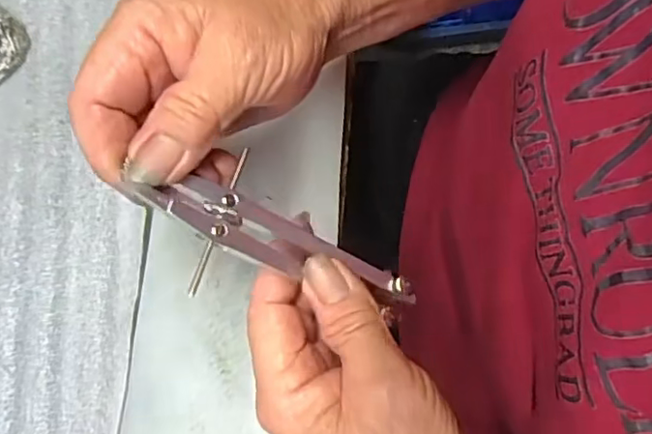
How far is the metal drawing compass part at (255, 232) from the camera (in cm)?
22.0
